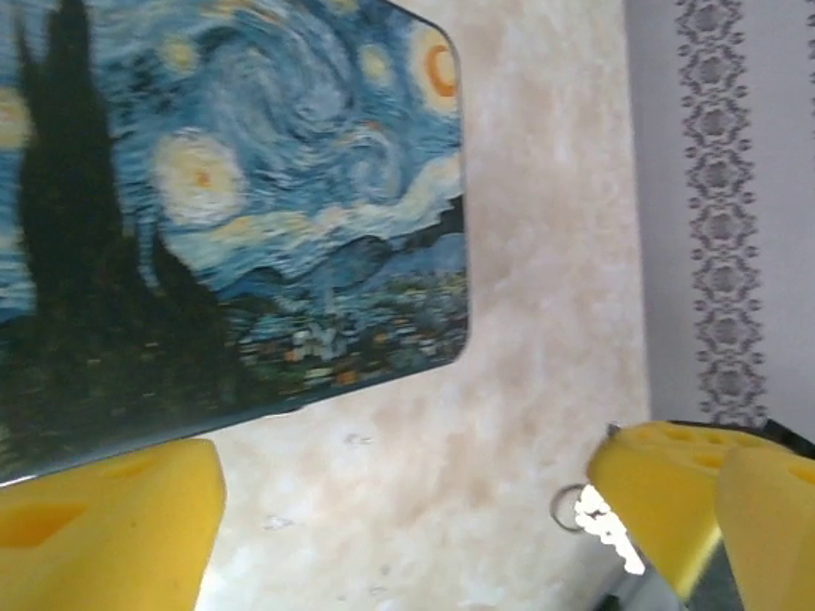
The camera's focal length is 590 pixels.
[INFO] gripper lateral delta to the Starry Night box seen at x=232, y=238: Left by 0.060 m.
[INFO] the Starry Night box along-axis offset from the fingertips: 0.064 m.
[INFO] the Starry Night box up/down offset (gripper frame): Up by 0.012 m.
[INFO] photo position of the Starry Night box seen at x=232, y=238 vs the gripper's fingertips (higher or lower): Higher.
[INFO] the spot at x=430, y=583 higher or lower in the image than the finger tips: Lower.
